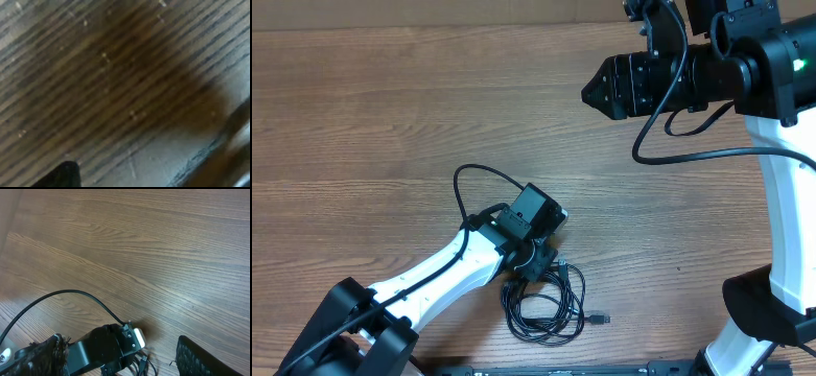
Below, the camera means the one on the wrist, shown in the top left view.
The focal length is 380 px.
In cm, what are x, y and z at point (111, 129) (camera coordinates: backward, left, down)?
(-11.7, 0.3, 1.1)

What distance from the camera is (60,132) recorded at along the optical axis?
0.388 feet

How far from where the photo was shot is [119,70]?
11.2 cm

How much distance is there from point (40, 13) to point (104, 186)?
5.5cm

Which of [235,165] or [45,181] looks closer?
[45,181]

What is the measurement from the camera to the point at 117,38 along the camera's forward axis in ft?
0.36

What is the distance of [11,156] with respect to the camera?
121 mm

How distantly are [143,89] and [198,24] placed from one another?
2.5cm

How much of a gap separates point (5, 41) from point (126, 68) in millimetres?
34

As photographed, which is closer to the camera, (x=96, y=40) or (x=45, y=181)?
(x=45, y=181)

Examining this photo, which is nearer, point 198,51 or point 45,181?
point 45,181

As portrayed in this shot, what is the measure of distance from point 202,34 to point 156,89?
0.02 meters

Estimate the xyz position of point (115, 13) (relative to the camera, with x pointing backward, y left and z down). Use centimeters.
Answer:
(-10.7, 0.3, -2.2)

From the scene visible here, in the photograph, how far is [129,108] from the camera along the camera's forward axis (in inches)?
4.53

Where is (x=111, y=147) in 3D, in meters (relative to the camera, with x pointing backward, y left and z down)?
(-0.119, 0.003, 0.016)

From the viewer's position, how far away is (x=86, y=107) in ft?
0.38

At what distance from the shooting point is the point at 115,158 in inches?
4.72

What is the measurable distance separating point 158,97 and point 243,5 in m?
0.04

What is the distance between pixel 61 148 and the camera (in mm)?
120

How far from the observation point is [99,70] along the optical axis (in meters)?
0.11

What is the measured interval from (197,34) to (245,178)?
0.159 ft
